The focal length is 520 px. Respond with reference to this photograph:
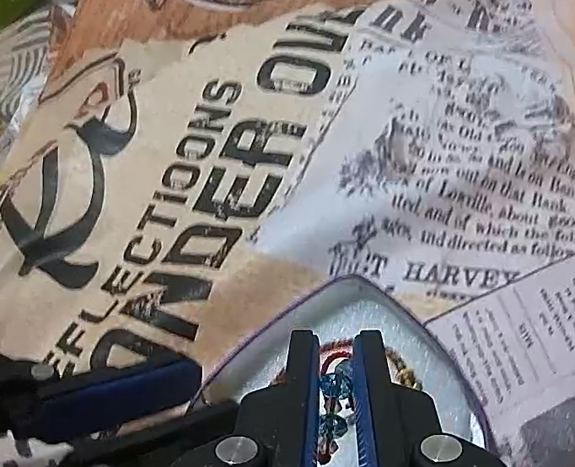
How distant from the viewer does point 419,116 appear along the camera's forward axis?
239mm

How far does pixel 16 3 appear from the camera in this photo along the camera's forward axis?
54.97 inches

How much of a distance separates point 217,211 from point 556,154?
16.5cm

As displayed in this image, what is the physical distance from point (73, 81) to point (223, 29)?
0.598 feet

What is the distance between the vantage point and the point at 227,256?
21.9cm

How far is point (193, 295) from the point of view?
0.214 m

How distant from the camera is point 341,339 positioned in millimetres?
175

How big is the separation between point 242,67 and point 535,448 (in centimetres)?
24.5

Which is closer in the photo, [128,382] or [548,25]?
[128,382]

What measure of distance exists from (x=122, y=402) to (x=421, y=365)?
0.091 metres

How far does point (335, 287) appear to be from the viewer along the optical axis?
0.598 ft

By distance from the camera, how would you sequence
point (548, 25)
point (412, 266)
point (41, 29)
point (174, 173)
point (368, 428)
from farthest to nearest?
point (41, 29) → point (548, 25) → point (174, 173) → point (412, 266) → point (368, 428)

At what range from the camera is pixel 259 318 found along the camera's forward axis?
21.2cm

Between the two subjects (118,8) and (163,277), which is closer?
(163,277)

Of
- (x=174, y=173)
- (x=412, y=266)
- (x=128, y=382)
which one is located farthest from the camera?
(x=174, y=173)

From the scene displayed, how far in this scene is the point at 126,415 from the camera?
0.141 meters

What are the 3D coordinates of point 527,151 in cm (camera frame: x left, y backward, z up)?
(-10.9, -21.8, 3.7)

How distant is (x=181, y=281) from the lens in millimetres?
221

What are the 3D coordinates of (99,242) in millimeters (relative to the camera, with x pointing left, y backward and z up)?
(99, -262, -5)

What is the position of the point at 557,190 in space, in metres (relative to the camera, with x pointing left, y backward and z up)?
(-0.126, -0.220, 0.020)

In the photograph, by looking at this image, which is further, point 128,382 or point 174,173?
point 174,173

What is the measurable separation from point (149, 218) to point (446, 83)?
0.169 metres

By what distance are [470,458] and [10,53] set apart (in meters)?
1.115
